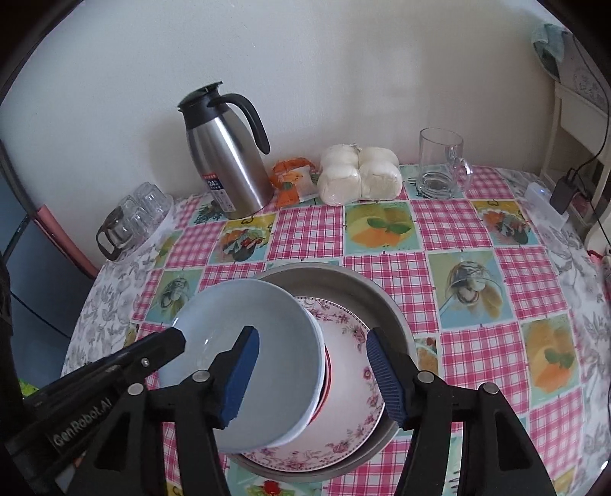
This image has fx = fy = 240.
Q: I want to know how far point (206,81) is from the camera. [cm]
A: 36.6 centimeters
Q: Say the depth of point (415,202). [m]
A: 0.382 meters
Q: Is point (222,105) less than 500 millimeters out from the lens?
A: yep
